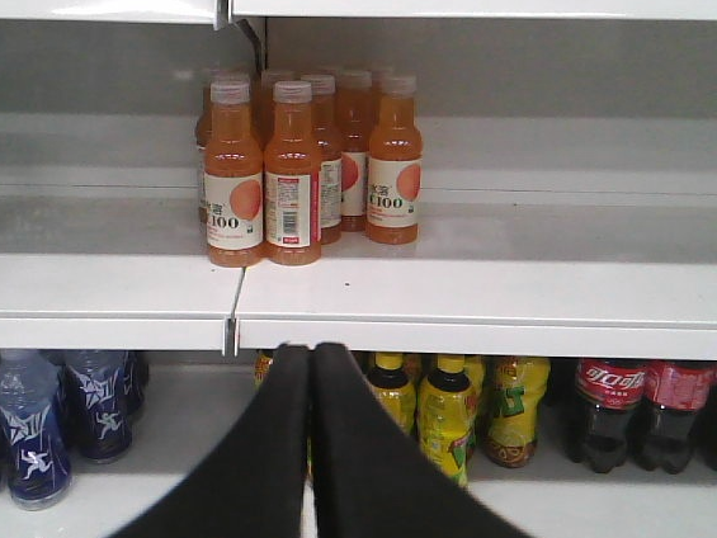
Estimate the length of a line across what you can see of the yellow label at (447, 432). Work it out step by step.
True size ≈ 5.5 cm
Edges: (419, 431), (469, 433)
Apparent size = sqrt((469 - 419)^2 + (433 - 431)^2) = 50 px
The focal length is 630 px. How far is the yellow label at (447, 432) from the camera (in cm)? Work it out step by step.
Depth = focal length * true size / apparent size = 630 * 5.5 / 50 = 69.3 cm
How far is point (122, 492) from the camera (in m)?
0.784
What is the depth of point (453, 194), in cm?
90.3
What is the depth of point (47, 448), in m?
0.743
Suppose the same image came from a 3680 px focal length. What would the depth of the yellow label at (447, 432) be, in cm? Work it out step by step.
Depth = focal length * true size / apparent size = 3680 * 5.5 / 50 = 404.8 cm
